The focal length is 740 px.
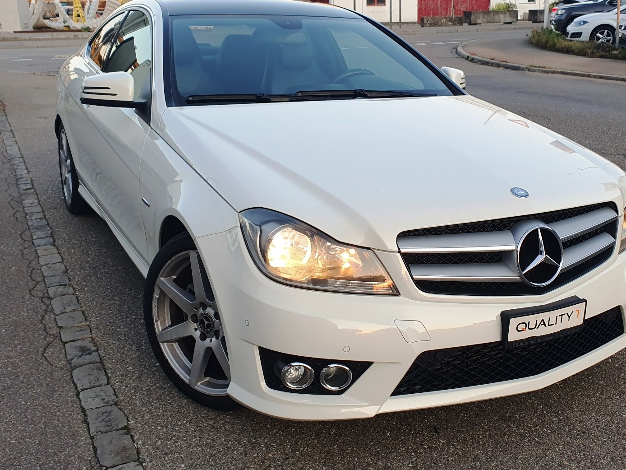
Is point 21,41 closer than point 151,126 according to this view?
No

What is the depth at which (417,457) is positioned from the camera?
268 cm

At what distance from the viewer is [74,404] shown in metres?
3.13

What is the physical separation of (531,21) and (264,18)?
42492 millimetres

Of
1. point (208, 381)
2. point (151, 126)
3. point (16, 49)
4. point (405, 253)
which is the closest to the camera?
point (405, 253)

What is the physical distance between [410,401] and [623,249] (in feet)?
3.64

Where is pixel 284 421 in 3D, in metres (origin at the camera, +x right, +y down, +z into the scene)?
(-0.11, 0.74, 2.96)

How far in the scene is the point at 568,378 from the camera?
10.4ft

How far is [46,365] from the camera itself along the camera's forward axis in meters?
3.47

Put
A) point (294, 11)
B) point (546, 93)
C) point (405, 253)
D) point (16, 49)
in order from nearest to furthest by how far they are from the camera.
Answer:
point (405, 253), point (294, 11), point (546, 93), point (16, 49)

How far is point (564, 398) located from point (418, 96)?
5.98 feet

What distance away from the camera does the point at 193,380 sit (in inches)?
116

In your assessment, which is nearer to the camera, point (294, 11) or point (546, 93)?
point (294, 11)

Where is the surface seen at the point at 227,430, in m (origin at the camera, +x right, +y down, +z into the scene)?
(-0.33, 0.75, 2.88)

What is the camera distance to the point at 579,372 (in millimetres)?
3128

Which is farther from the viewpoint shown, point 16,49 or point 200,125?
point 16,49

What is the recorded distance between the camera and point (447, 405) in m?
2.60

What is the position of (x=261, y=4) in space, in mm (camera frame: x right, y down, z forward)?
(-305, -1383, 4514)

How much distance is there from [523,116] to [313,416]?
8.32 metres

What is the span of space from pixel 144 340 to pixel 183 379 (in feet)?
2.45

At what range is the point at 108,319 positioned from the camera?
13.0 feet

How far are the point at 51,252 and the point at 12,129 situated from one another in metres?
5.23

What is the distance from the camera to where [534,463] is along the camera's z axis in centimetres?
261
